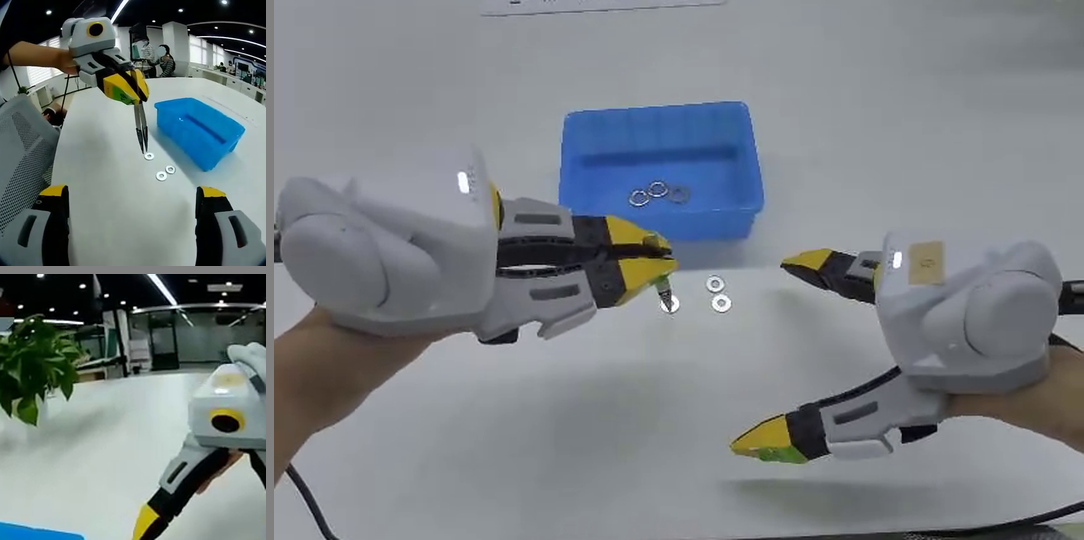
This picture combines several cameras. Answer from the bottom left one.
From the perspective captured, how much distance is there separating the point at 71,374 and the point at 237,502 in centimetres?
51.6

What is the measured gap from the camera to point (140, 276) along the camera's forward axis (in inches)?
183.51

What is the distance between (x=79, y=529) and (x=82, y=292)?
17.549 feet

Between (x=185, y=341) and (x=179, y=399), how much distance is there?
195.29 inches

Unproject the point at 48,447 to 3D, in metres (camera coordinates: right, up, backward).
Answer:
(-0.213, -0.096, -0.607)

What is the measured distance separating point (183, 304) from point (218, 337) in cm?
107.4

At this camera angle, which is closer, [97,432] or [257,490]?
[257,490]

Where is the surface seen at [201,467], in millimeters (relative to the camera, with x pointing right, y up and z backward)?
(66, -56, -231)

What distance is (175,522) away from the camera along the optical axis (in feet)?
0.93

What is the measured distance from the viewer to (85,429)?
70.8cm

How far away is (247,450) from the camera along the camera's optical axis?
0.21 m

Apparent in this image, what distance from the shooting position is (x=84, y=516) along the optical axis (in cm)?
31.4

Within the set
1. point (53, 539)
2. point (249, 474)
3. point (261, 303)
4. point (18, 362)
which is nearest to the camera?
point (53, 539)

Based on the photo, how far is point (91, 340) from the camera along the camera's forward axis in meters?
5.60

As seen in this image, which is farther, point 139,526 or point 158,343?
point 158,343

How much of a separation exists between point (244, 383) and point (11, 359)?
535 mm

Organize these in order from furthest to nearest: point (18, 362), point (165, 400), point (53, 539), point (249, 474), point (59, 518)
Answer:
point (165, 400), point (18, 362), point (249, 474), point (59, 518), point (53, 539)

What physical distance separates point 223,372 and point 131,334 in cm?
579.8

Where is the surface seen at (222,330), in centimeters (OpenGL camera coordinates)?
(202.1, 182.9, -543.5)

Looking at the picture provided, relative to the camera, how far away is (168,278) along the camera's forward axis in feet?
15.94

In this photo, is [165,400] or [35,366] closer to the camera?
[35,366]

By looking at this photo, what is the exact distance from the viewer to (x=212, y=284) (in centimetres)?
512.9

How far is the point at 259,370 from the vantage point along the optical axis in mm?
180
